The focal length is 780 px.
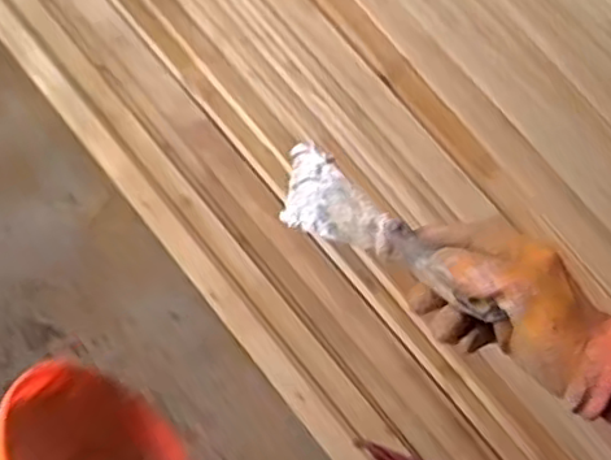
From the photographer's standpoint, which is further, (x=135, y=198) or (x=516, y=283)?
(x=135, y=198)

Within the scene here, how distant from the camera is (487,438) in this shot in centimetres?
135.1

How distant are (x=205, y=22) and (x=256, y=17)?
0.12 meters

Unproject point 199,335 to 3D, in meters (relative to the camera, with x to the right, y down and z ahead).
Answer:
(-0.199, 0.198, 1.461)

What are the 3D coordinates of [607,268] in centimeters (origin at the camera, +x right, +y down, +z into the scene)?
(50.0, 6.3, 128.3)

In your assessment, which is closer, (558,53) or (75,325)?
(558,53)

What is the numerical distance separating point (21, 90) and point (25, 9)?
0.559 ft

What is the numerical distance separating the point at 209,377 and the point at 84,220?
397mm

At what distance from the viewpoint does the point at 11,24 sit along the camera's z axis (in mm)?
1598

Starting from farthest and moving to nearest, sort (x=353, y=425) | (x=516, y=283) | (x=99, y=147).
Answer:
1. (x=99, y=147)
2. (x=353, y=425)
3. (x=516, y=283)

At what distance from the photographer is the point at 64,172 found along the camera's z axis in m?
1.54

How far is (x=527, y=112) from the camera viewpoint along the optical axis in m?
1.21

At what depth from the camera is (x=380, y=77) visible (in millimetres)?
1394

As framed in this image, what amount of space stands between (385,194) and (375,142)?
3.95 inches

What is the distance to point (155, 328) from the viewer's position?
1.47 metres

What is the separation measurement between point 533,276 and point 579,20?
2.101ft

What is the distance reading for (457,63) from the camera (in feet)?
4.19

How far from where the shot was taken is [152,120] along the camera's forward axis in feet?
5.00

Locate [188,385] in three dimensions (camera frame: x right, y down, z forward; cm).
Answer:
(-21.4, 28.4, 143.1)

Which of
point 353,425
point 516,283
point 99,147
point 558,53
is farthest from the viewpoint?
point 99,147

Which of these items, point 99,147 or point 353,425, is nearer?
point 353,425

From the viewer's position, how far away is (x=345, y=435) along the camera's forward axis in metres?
1.37

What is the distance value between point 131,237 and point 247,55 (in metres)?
0.42
